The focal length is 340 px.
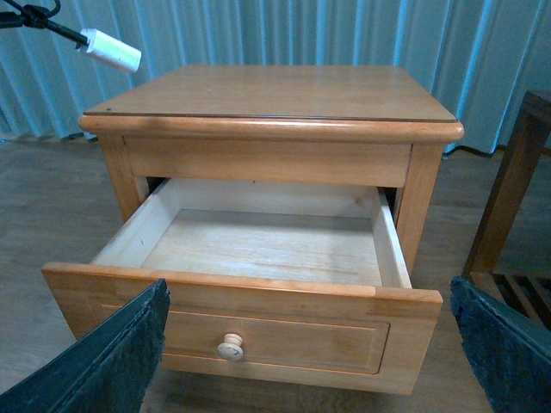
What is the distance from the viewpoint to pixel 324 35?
1.393 metres

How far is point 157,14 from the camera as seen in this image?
4.847ft

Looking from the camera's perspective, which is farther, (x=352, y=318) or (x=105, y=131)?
(x=105, y=131)

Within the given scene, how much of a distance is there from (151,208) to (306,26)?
1198 mm

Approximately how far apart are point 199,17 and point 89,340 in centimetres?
164.7

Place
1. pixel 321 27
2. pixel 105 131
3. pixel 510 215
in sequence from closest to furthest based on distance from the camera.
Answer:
pixel 105 131 < pixel 510 215 < pixel 321 27

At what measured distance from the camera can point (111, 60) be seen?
322mm

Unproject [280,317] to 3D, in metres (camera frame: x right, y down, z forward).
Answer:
(0.004, 0.100, 0.320)

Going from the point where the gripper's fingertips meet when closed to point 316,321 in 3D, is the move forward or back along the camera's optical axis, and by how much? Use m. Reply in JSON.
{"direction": "forward", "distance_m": 0.216}

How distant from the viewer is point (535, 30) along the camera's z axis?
1.221 m

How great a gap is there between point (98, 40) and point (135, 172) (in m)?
0.209

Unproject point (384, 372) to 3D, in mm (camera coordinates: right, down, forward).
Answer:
(109, 164, 344)

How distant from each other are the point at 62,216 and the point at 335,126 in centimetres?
111.7

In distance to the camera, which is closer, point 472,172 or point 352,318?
point 352,318

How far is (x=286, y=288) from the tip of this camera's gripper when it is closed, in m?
0.206

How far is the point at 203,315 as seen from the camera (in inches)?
13.02

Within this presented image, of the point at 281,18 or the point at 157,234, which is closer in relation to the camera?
the point at 157,234

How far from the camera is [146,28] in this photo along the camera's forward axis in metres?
1.519

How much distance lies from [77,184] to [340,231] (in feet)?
4.013

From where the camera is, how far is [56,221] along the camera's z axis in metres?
1.137

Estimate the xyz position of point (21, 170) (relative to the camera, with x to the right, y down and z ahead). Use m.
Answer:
(-1.113, -0.175, 1.484)

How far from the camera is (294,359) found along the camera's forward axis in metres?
0.350

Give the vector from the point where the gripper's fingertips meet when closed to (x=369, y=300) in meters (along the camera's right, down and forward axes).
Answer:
(0.072, 0.055, 0.193)

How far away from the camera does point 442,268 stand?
0.904 m

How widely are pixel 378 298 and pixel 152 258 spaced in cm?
34.0

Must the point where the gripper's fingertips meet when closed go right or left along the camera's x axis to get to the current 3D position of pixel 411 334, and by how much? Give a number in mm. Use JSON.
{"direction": "right", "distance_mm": 116}

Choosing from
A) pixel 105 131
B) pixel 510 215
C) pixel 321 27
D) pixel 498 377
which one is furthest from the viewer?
pixel 321 27
